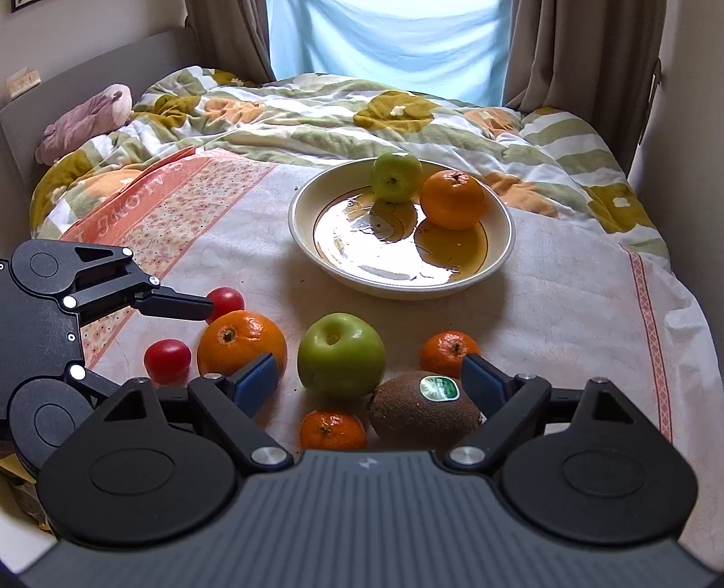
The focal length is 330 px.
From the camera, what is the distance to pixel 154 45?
1.026 metres

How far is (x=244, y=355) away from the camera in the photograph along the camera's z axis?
177 mm

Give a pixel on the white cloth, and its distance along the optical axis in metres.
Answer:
[565, 326], 0.241 metres

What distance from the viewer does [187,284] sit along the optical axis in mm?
269

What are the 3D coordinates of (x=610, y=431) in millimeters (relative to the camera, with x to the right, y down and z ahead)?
(54, 34, 54)

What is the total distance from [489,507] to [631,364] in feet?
0.871

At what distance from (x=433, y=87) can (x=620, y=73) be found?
837 mm

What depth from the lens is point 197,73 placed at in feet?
3.722

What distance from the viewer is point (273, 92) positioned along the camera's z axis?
47.35 inches

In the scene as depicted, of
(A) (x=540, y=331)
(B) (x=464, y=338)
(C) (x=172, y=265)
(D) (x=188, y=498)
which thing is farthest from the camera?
(C) (x=172, y=265)

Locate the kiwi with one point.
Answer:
(425, 407)

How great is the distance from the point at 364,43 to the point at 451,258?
1456mm

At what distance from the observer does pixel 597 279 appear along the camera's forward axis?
0.278 m

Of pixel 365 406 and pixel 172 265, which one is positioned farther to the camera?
pixel 172 265

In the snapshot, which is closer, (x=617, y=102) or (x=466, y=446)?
(x=466, y=446)

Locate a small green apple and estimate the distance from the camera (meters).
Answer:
[396,177], 0.311 meters

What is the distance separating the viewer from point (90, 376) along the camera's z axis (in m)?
0.102

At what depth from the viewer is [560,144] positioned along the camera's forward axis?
2.860 feet

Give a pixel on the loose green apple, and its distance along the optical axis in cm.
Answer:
[342,355], 17.6 cm

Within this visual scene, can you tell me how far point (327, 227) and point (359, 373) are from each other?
171 millimetres

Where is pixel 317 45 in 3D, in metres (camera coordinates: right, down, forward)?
(-0.236, -1.132, 1.343)
